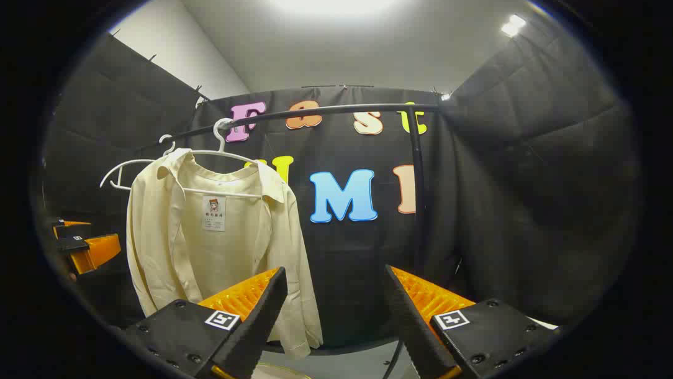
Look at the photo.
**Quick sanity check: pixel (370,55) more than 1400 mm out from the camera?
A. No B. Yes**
B. Yes

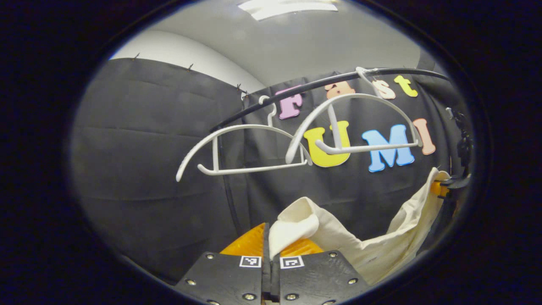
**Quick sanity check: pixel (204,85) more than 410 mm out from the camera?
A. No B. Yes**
B. Yes

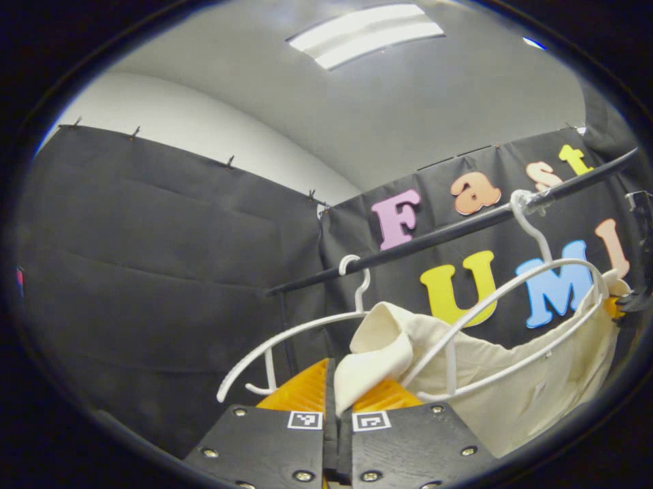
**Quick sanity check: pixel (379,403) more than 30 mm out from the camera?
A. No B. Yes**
B. Yes

